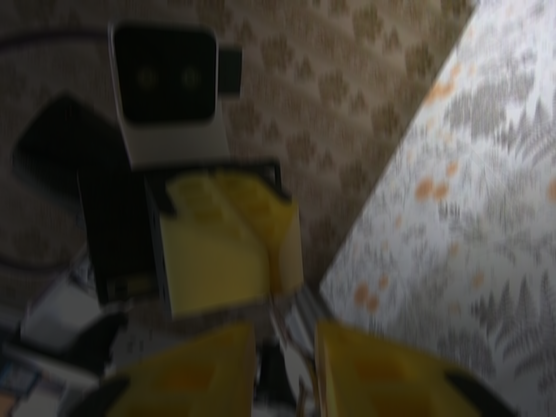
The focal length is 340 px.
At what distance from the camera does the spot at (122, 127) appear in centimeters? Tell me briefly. Roughly 15.3 cm.
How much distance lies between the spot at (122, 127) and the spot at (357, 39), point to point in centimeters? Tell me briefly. Somewhere around 66.3 cm.
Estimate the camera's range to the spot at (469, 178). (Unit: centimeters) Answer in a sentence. It's about 46.7 cm away.
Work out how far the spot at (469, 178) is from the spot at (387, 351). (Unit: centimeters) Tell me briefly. 46.8 cm
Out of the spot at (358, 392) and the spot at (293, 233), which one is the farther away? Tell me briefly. Probably the spot at (293, 233).
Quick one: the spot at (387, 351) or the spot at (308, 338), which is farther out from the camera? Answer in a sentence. I think the spot at (308, 338).
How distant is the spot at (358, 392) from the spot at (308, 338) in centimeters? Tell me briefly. 65.0 cm or so.
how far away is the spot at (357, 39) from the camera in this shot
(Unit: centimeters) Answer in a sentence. It's 69.2 cm away.
